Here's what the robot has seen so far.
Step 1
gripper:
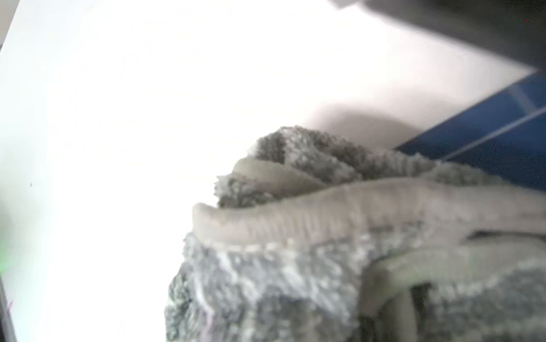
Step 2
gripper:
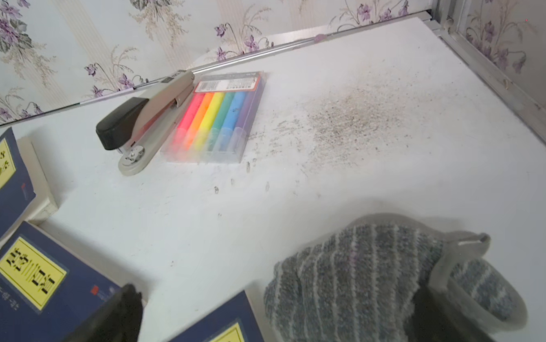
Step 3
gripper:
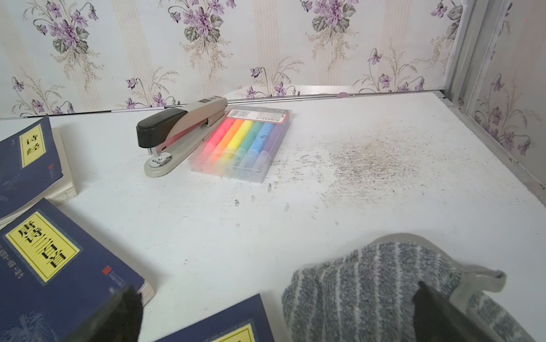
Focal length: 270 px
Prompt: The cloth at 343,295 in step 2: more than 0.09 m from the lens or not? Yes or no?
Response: yes

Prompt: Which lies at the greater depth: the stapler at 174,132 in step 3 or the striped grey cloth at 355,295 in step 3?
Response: the stapler

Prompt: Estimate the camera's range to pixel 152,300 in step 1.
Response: 0.152 m

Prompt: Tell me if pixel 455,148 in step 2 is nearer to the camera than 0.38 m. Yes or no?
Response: yes

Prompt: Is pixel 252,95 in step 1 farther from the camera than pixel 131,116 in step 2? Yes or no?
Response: no

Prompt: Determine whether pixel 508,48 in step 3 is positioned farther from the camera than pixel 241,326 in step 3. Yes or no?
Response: yes

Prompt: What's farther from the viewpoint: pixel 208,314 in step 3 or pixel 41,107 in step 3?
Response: pixel 41,107 in step 3

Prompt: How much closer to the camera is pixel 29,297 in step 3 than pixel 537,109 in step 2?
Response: 0.086 m

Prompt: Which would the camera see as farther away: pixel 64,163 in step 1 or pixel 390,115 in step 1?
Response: pixel 64,163 in step 1

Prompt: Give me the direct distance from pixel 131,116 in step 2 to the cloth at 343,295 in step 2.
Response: 0.280 m

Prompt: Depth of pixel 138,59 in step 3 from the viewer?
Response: 0.473 m

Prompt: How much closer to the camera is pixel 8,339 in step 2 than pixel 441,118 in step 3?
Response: 0.169 m

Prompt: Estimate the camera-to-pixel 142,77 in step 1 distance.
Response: 0.178 m

